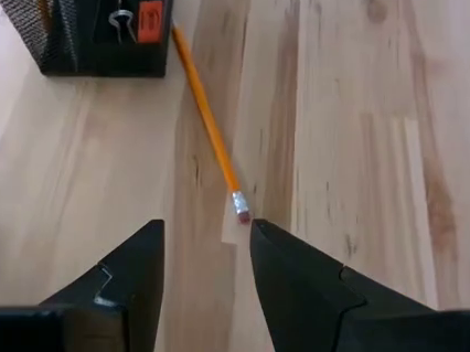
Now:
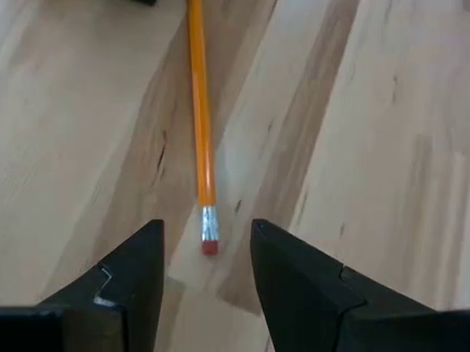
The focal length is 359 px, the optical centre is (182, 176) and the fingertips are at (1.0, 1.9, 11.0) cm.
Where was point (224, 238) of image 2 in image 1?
[252, 210]
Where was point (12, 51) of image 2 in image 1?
[82, 133]
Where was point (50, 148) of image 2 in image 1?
[125, 187]
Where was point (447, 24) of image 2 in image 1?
[361, 35]
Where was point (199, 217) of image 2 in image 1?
[232, 201]
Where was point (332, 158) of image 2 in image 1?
[308, 142]
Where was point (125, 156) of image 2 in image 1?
[174, 177]
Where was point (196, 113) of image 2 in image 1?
[212, 137]
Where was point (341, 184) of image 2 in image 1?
[319, 157]
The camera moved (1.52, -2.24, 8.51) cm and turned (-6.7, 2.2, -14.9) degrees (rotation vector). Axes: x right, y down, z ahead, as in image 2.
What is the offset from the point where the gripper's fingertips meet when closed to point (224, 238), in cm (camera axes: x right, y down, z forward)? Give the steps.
Same point in image 1: (252, 210)
Lens distortion: small
Without the rotation = (252, 210) rotated by (6.7, -2.2, 14.9) degrees = (232, 183)
Shift in y = 183 - 238 = -55 px
Pixels from centre = 183 - 176 = 7 px
Depth = (focal length * move down - pixels from centre * move ahead) / shift = (359 * (-2.24) - 7 * 8.51) / (-55) = (-804.16 - 59.57) / (-55) = -863.73 / (-55) = 15.7 cm
Right of the camera = (x - centre x) * depth / focal length = (224 - 182) * 15.7 / 359 = 1.8 cm
Down from the camera = (y - centre y) * depth / focal length = (238 - 176) * 15.7 / 359 = 2.7 cm
From the fingertips = (right, down, depth) - fingertips = (1.8, 2.7, 15.7) - (1.0, 1.9, 11.0) = (0.8, 0.8, 4.7) cm
Would closing now pinch that exact spot? no
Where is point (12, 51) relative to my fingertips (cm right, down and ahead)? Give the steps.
Same point in image 1: (82, 133)
Lens distortion: small
Without the rotation = (82, 133) rotated by (6.7, -2.2, 14.9) degrees = (85, 62)
Shift in x = 85 - 12 = 73 px
Pixels from centre = 85 - 182 = -97 px
Depth = (focal length * move right - pixels from centre * move ahead) / shift = (359 * 1.52 - (-97) * 8.51) / 73 = (545.68 - (-825.47)) / 73 = 1371.15 / 73 = 18.8 cm
Right of the camera = (x - centre x) * depth / focal length = (12 - 182) * 18.8 / 359 = -8.9 cm
Down from the camera = (y - centre y) * depth / focal length = (51 - 176) * 18.8 / 359 = -6.5 cm
From the fingertips = (right, down, depth) - fingertips = (-8.9, -6.5, 18.8) - (1.0, 1.9, 11.0) = (-9.9, -8.4, 7.8) cm
Would closing now pinch that exact spot? no
